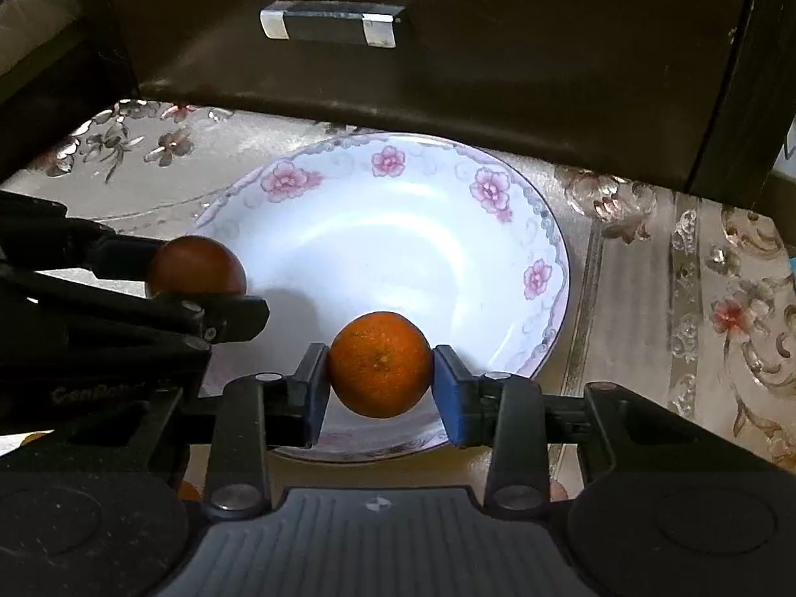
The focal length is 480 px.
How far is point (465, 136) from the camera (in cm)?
29.0
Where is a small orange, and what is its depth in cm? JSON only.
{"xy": [380, 359], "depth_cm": 13.1}
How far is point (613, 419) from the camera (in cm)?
7.3
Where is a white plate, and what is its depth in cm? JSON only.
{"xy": [423, 227], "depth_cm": 24.6}
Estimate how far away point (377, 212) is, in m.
0.258
